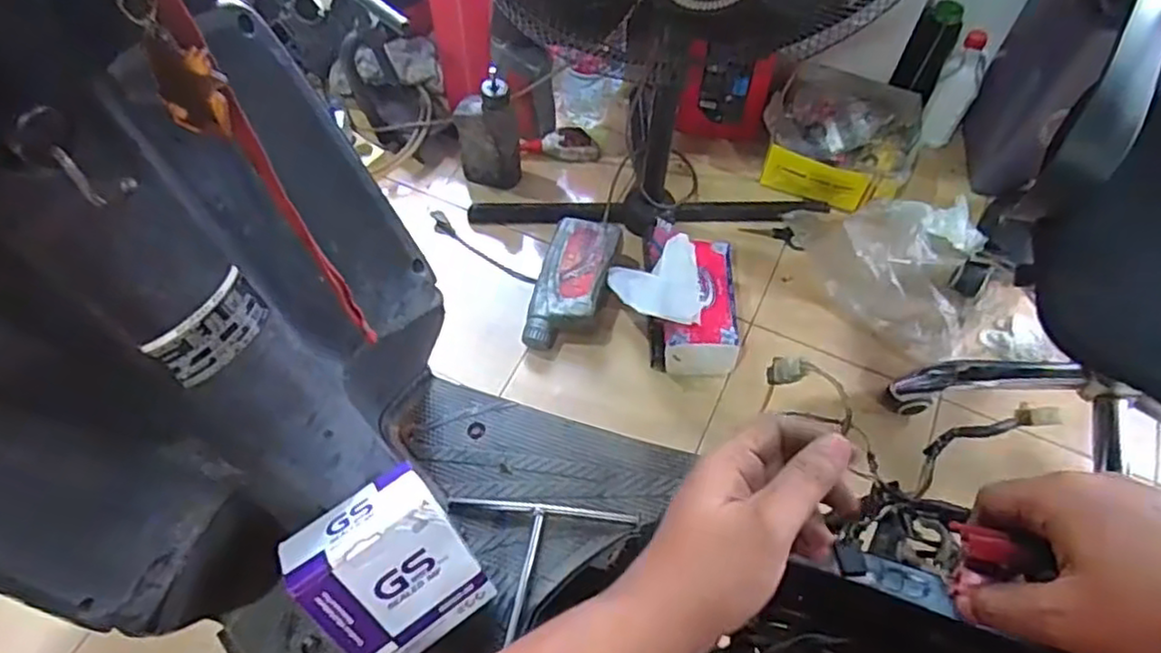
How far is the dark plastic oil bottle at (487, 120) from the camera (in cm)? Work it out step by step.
Opposite edges: (491, 67), (513, 187)
Actual size ~ 20.8 cm
Size in the image = sqrt((513 - 491)**2 + (187 - 67)**2) = 122 px
Focal length ~ 690 px
Distance from the camera = focal length * actual size / size in the image = 690 * 20.8 / 122 = 117.6 cm
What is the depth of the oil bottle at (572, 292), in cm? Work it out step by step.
Opposite edges: (588, 220), (546, 351)
Actual size ~ 21.6 cm
Size in the image = sqrt((588 - 546)**2 + (351 - 220)**2) = 138 px
Distance from the camera = focal length * actual size / size in the image = 690 * 21.6 / 138 = 108.0 cm
